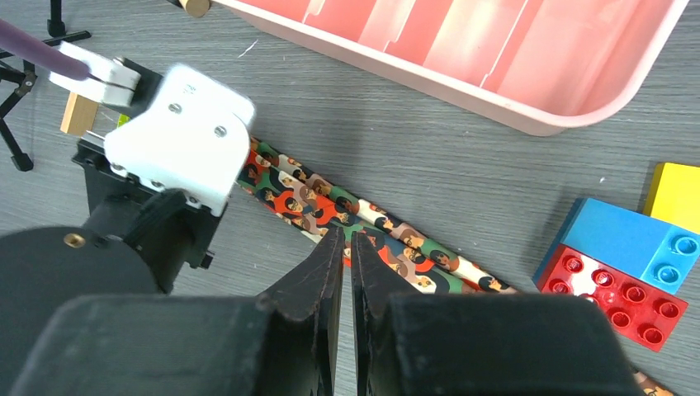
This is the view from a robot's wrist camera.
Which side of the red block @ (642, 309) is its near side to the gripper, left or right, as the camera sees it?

Left

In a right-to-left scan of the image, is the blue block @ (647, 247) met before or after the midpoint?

Before

